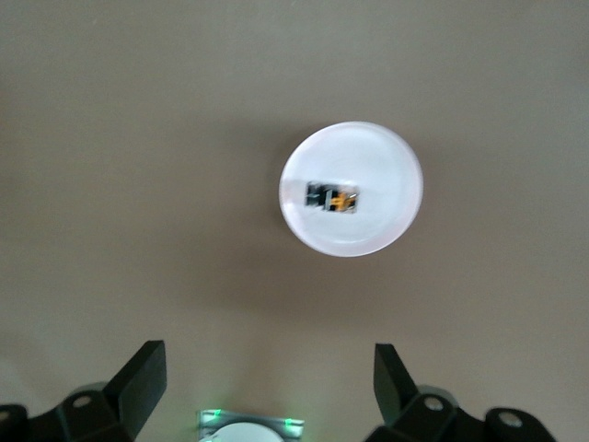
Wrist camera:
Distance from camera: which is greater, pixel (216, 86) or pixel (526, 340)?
pixel (526, 340)
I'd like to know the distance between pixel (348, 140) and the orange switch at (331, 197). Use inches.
3.1
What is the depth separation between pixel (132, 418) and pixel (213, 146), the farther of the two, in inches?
13.9
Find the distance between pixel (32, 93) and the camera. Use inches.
18.0
